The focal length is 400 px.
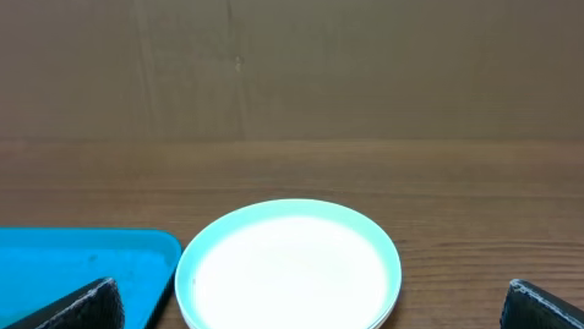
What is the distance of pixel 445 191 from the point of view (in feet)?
1.551

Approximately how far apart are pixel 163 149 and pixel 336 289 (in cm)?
40.8

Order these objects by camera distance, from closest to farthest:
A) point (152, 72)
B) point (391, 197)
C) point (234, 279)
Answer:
point (234, 279) → point (391, 197) → point (152, 72)

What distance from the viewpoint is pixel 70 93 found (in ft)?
2.185

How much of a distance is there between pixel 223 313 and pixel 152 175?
29.8cm

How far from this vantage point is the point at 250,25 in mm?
577

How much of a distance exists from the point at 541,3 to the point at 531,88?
0.384ft

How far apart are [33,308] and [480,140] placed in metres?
0.588

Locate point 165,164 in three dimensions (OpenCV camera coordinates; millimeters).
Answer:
(-184, 0, 591)

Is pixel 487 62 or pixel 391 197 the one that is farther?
pixel 487 62

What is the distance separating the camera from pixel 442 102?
0.582 m

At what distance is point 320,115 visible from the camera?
2.031 ft

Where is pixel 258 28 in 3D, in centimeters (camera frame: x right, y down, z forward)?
(-4.8, -19.8, 57.7)

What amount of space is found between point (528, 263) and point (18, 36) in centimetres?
76.4

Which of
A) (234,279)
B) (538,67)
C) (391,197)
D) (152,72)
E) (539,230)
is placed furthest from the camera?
(152,72)

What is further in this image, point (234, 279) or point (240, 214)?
point (240, 214)

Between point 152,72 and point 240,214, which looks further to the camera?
point 152,72

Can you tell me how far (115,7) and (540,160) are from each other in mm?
646

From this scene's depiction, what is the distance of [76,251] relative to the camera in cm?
41.4

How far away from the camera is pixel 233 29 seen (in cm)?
58.3

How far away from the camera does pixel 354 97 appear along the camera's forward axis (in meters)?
0.599

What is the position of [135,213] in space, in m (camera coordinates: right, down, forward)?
(-0.183, 0.057, 0.475)

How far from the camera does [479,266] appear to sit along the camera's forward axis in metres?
0.356
